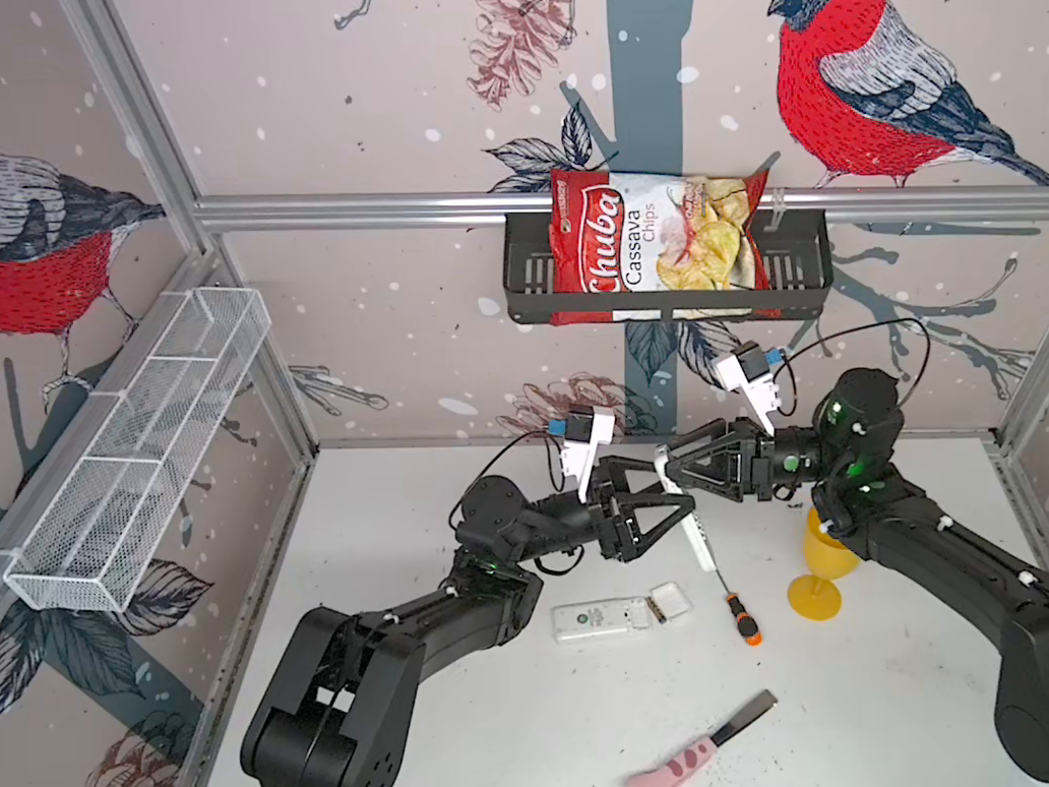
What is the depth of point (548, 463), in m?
0.783
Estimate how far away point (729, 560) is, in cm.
107.9
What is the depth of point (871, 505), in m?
0.689
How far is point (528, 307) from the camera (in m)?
0.941
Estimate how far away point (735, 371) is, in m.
0.708
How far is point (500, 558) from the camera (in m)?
0.690
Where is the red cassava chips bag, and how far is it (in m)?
(626, 248), 0.888 m
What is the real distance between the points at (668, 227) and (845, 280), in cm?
32.1
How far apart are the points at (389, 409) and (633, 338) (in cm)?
42.8
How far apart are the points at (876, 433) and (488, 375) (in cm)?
70.3
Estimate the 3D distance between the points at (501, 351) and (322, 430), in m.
0.361
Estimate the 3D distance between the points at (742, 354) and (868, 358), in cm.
54.7
